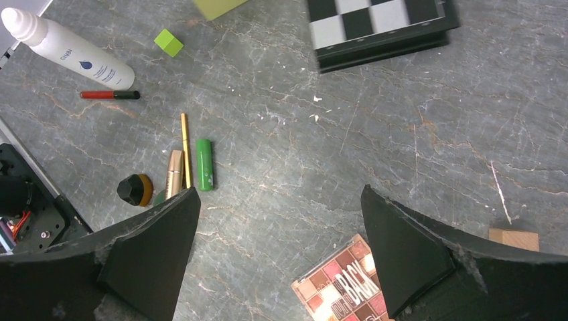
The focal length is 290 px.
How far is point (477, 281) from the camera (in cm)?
6.1
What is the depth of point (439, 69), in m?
0.342
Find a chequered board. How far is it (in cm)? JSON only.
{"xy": [345, 20], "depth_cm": 33.8}
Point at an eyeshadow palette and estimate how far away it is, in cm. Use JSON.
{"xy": [337, 291], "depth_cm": 32.6}
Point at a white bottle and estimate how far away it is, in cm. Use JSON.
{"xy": [55, 43], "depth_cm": 33.0}
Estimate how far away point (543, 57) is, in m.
0.318
